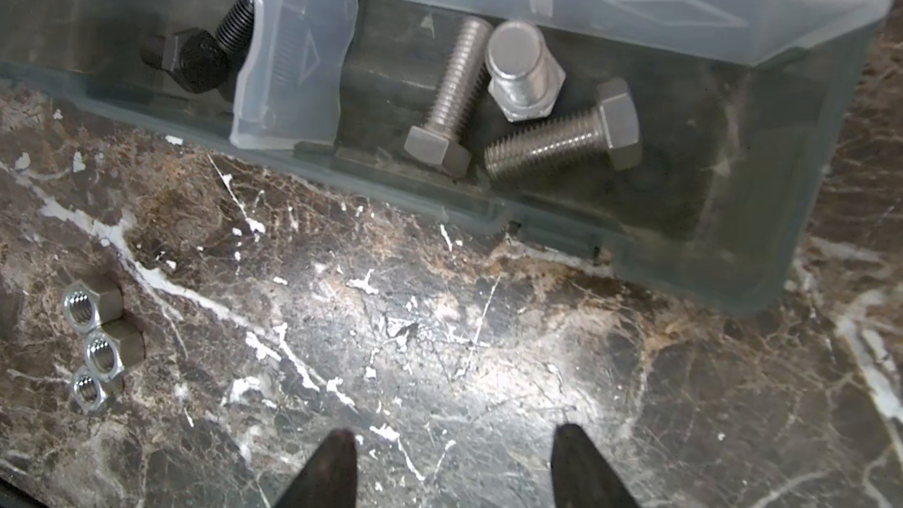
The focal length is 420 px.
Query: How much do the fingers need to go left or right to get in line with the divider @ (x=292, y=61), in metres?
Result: 0.050 metres left, approximately.
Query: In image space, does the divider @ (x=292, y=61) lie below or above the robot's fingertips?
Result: The divider @ (x=292, y=61) appears above the robot's fingertips in the camera image.
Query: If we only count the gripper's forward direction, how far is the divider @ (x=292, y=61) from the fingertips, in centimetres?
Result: Roughly 8.0 centimetres ahead of the tips.
